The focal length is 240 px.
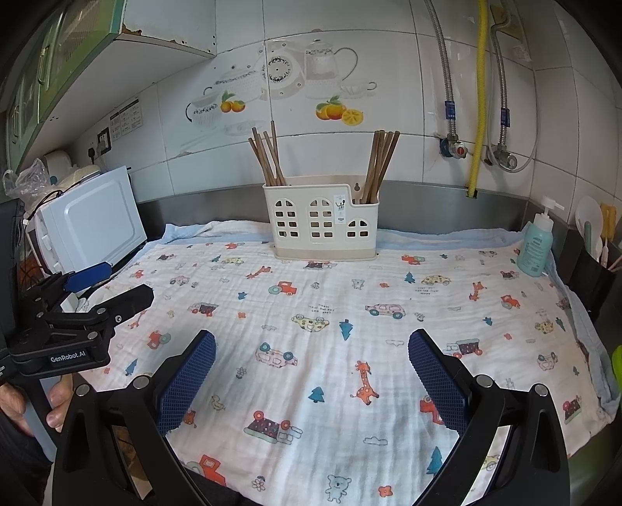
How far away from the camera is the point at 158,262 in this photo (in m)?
0.490

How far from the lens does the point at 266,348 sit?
27.8 centimetres

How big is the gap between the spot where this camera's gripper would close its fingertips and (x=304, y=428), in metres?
0.132

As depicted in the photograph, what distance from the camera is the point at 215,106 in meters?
0.449

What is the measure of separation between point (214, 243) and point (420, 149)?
1.706 ft

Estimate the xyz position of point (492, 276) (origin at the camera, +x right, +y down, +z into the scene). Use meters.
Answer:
(0.332, 0.022, 0.343)

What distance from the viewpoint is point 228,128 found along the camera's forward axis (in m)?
0.480

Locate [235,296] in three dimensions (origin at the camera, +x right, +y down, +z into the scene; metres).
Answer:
(-0.120, 0.051, 0.369)

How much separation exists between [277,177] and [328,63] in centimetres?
28.1

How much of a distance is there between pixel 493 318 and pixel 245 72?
66.9 centimetres

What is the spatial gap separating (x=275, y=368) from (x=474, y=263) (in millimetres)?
397

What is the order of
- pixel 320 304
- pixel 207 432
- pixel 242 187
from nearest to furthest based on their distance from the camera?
1. pixel 207 432
2. pixel 320 304
3. pixel 242 187

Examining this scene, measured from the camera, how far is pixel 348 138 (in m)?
0.456

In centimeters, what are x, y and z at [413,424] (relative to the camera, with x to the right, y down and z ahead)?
(9.9, 15.3, 17.6)

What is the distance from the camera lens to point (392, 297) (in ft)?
1.107

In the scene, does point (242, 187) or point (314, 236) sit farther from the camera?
point (242, 187)

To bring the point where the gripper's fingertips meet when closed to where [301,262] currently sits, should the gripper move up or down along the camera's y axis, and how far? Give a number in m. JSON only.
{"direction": "up", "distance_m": 0.040}

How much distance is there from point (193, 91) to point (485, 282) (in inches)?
29.86

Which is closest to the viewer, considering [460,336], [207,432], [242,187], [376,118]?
[207,432]

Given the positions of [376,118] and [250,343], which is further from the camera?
[376,118]

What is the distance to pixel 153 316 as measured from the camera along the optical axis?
33.4 centimetres

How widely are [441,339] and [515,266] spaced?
0.287 meters

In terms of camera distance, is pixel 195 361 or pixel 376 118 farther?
pixel 376 118

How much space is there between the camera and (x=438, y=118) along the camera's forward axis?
0.387m

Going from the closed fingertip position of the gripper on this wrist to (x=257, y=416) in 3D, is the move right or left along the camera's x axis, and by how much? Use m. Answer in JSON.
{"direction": "left", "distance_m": 0.054}

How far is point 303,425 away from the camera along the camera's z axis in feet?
0.629

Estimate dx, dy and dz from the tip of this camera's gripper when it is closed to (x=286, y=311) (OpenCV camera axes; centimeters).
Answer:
(-3.5, 2.9, 20.6)
